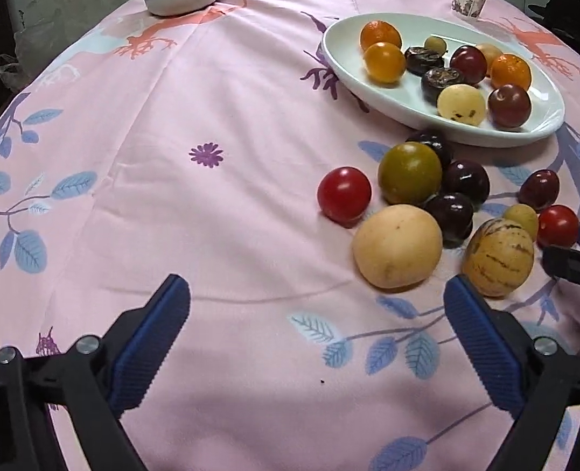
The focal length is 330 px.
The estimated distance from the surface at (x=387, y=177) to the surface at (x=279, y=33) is 11.4 inches.
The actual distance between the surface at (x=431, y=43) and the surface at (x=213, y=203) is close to 11.5 inches.
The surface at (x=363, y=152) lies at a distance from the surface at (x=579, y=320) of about 7.5 inches.
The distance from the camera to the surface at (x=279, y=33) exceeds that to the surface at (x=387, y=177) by 6.9 inches.
